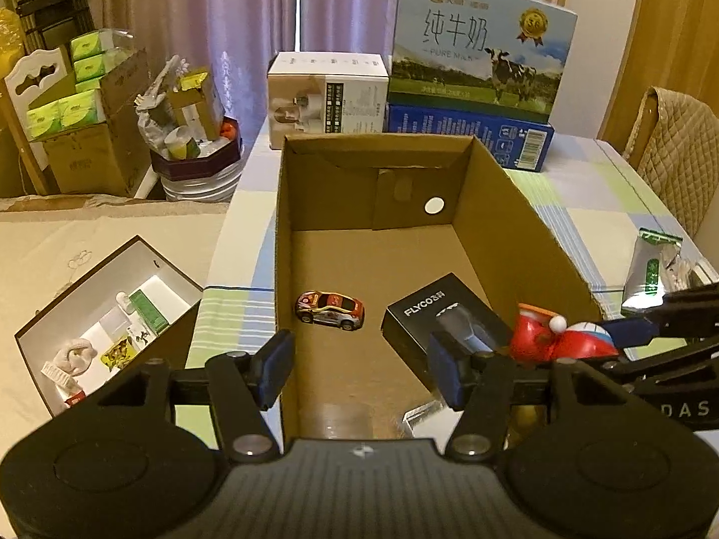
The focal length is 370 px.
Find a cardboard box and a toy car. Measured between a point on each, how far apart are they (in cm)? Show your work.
Cardboard box: at (318, 90), depth ≈ 52.2 cm
Toy car: at (337, 310), depth ≈ 34.4 cm
Offset in the image plane ≈ 29.4 cm
Depth offset = 52.2 − 34.4 = 17.8 cm
Distance = √(offset in the image plane² + depth offset²) = √(29.4² + 17.8²) = 34.4 cm
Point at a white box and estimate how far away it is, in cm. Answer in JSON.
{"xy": [135, 267], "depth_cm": 65.9}
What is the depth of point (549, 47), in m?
0.46
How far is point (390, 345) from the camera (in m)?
0.34
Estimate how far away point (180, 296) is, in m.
0.66
